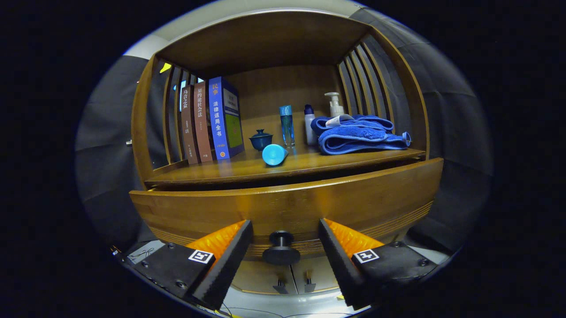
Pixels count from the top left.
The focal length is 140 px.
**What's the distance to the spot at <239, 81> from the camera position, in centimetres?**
44.4

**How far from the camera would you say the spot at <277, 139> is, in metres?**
0.502

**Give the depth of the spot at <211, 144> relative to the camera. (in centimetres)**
35.1

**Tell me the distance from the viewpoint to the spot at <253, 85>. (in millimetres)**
452

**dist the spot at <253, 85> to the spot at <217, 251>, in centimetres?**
56.1

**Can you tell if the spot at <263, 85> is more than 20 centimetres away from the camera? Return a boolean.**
True

